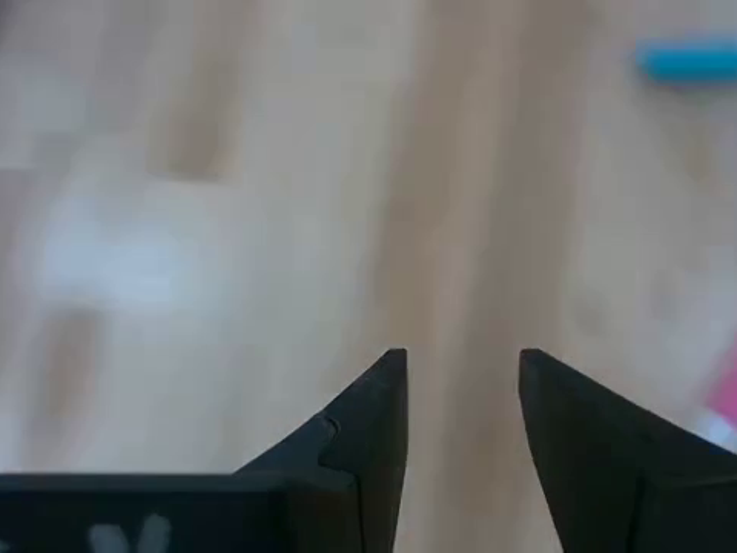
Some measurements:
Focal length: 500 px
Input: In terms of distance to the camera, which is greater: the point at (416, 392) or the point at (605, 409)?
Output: the point at (416, 392)
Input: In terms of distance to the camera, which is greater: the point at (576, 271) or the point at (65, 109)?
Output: the point at (65, 109)
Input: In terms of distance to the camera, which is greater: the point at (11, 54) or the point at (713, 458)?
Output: the point at (11, 54)
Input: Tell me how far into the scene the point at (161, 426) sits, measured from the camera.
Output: around 10 inches
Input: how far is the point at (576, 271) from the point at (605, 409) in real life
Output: around 5 inches
